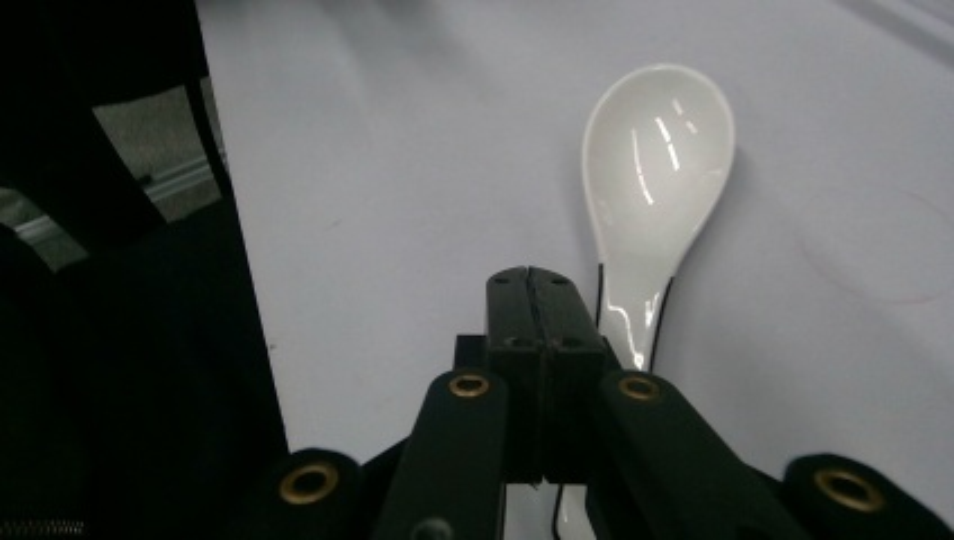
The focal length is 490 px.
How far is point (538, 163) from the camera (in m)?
0.17
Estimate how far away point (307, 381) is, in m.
0.14
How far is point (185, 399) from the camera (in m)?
0.21
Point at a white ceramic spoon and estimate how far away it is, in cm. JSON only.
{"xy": [660, 129], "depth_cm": 14.3}
